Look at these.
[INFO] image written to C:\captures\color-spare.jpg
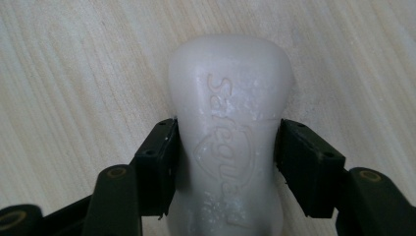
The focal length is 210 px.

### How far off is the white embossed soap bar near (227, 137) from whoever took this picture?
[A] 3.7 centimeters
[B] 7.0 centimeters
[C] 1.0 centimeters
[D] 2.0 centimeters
B

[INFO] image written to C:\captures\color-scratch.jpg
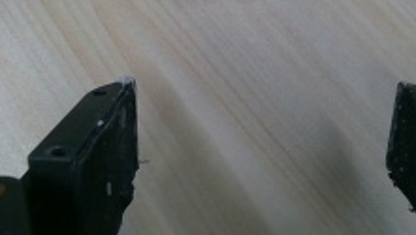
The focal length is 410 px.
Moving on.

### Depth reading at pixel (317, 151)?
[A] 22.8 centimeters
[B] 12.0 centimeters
B

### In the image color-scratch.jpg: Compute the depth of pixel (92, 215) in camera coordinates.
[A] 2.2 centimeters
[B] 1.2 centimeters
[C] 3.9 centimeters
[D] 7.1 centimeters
D

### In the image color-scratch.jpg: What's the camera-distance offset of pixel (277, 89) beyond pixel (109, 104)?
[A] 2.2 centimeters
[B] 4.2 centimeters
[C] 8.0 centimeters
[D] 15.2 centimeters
B

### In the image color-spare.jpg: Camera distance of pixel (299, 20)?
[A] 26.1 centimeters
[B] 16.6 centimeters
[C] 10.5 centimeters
C

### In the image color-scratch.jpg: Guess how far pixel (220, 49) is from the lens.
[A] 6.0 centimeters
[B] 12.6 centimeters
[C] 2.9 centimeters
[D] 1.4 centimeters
B

